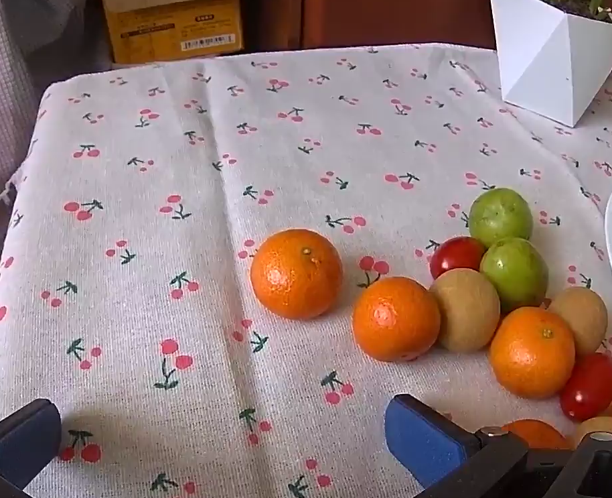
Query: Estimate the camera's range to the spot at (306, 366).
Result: That's 16.6 cm.
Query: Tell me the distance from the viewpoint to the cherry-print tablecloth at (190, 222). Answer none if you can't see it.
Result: Estimated at 20.9 cm.
